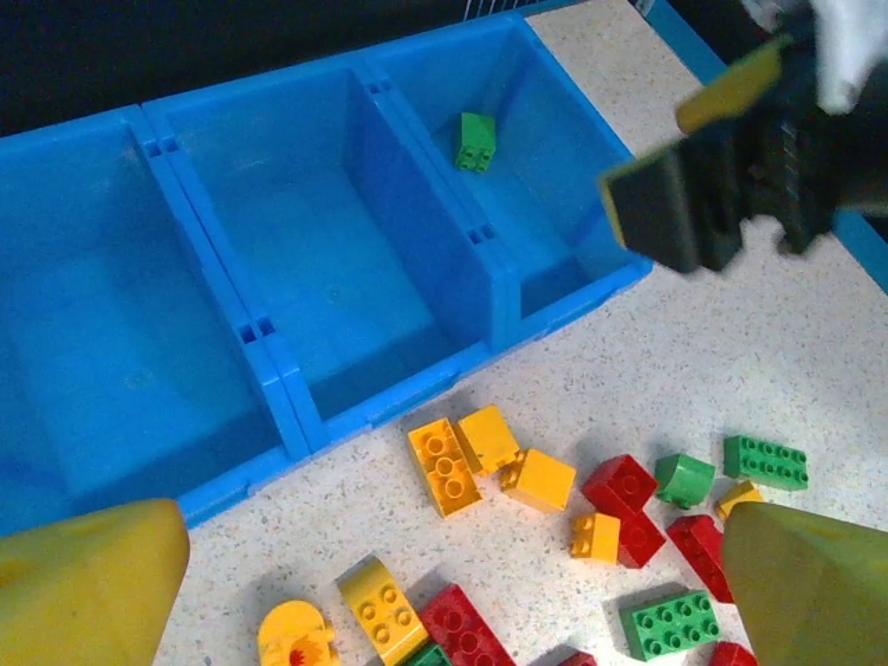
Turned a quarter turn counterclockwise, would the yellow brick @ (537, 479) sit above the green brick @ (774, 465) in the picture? no
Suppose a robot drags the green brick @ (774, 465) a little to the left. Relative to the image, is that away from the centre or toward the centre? toward the centre
